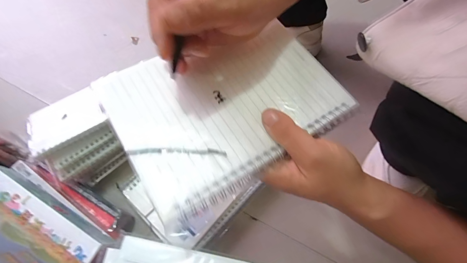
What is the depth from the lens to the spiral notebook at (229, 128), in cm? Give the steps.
Opposite edges: (130, 162), (317, 60)
Actual span across the view: about 20.0 cm
Apparent span = sqrt((317 - 130)^2 + (162 - 60)^2) = 213 px
Focal length: about 260 px
Distance = focal length * actual span / apparent span = 260 * 20.0 / 213 = 24.4 cm
